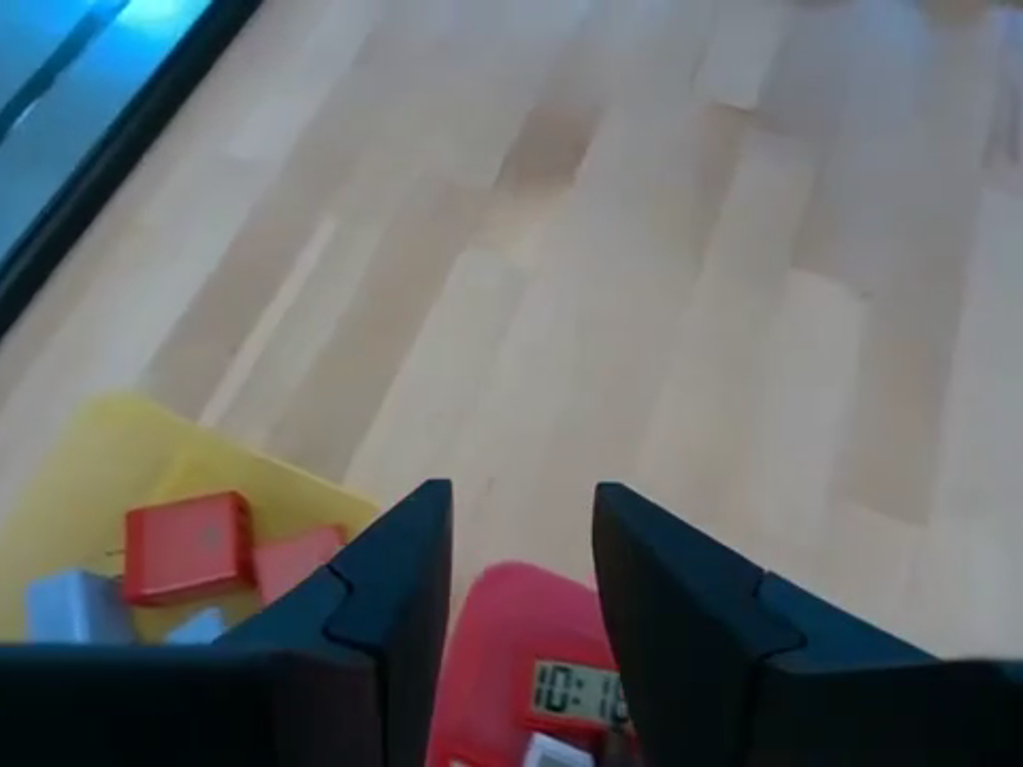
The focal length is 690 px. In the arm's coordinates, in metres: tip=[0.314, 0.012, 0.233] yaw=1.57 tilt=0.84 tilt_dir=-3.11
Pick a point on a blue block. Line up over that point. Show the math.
Blue block: at (77, 614)
Where the gripper would land: (499, 672)
Error right in the picture ~ -0.184 m
Error up in the picture ~ 0.019 m
Picture right, in the arm's axes = (cos(yaw), sin(yaw)) = (cos(1.57), sin(1.57)) = (0.001, 1.000)
Picture up, in the arm's axes = (-sin(yaw), cos(yaw)) = (-1.000, 0.001)
Move = error right * picture right + error up * picture up = -0.184 * (0.001, 1.000) + 0.019 * (-1.000, 0.001) = (-0.019, -0.184) m
New position = tip + move = (0.314, 0.012) + (-0.019, -0.184) = (0.295, -0.172) m
Length of the move = sqrt((-0.019)**2 + (-0.184)**2) = 0.185 m
Lined up to begin with (within 0.02 m)? 0.185 >= 0.02, so no
